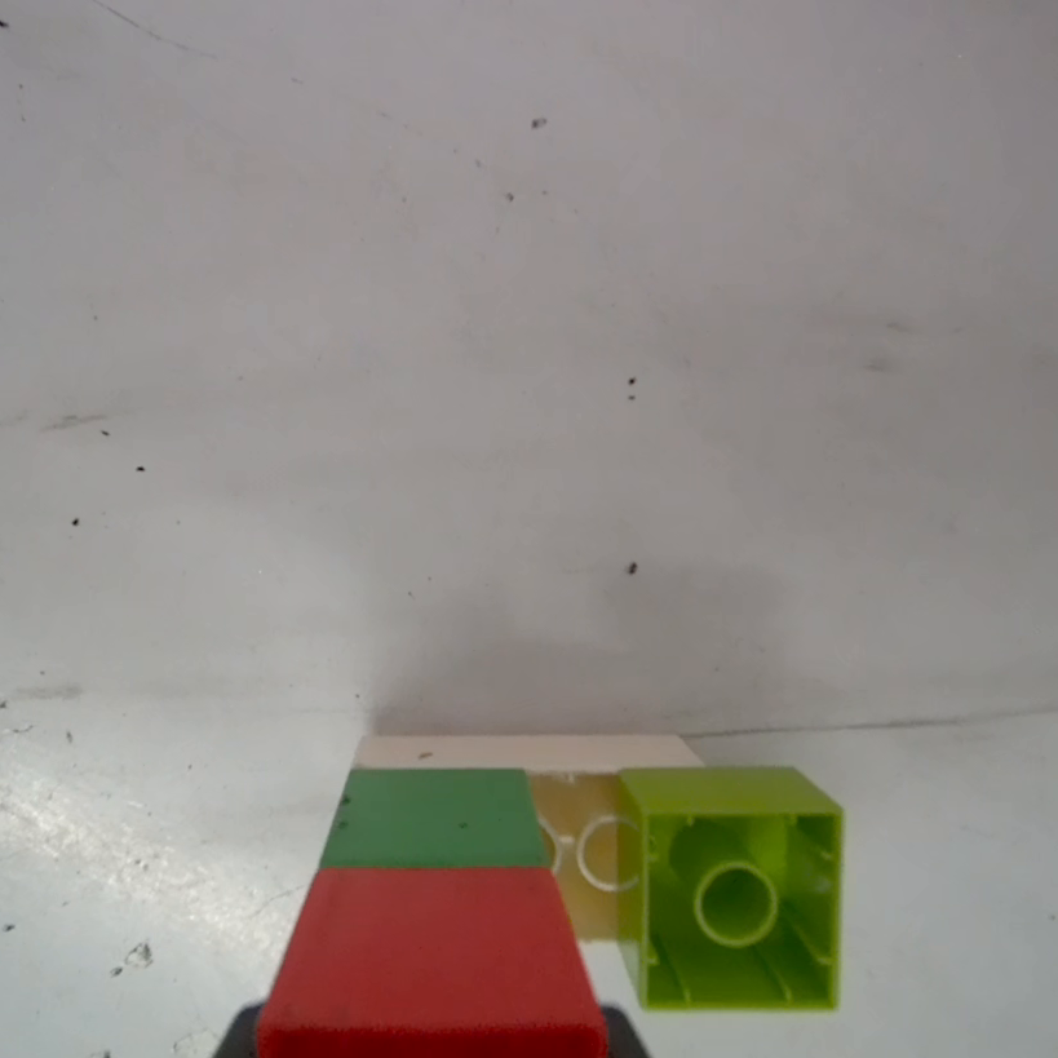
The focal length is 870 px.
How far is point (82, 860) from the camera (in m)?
0.183
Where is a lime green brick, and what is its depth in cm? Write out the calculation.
Pixel: (733, 833)
Endpoints: (620, 888), (839, 888)
Span in the image = 839 - 620 = 219 px
True span ≈ 3.4 cm
Distance = focal length × true span / span in the image = 870 × 3.4 / 219 = 13.5 cm
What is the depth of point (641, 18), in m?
0.166
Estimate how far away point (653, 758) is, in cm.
17.2
